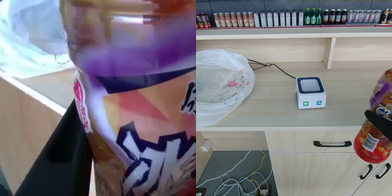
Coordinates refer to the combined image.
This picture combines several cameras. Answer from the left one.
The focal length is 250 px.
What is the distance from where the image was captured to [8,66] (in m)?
0.545

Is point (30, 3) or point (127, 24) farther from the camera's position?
point (30, 3)

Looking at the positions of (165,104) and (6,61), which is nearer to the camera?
(165,104)

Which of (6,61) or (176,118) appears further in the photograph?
(6,61)

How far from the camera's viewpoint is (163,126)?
68 millimetres

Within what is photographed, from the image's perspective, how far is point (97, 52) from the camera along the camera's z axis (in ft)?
0.216

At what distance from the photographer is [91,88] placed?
74 mm

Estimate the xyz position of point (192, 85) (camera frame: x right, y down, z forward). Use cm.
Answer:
(2.5, -0.3, 6.2)

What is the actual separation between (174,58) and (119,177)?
0.047 metres

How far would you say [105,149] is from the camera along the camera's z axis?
8.2cm

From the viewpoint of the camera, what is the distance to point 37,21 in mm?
684

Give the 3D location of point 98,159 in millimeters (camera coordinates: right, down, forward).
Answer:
(0, 23, 92)

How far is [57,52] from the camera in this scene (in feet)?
2.106

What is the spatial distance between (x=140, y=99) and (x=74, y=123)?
4.0cm

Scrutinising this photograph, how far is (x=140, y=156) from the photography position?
75 mm

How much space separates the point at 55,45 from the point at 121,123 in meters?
0.637
